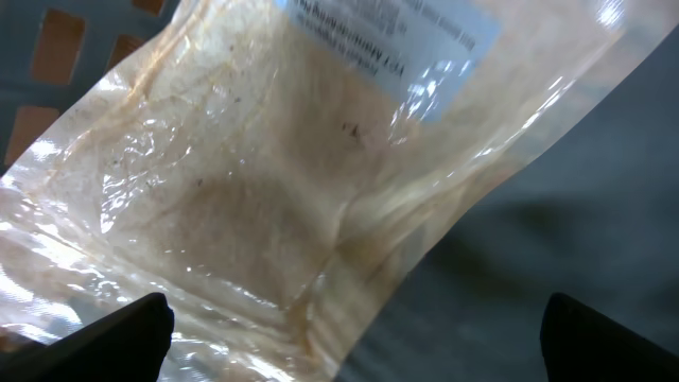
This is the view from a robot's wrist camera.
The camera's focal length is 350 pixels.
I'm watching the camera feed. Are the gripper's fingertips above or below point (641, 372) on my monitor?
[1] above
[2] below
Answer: [1] above
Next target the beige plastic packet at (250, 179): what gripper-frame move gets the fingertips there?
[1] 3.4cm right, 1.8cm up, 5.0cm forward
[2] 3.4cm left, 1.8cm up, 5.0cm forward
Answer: [2] 3.4cm left, 1.8cm up, 5.0cm forward
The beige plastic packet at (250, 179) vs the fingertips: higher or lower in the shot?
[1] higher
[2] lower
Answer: [1] higher
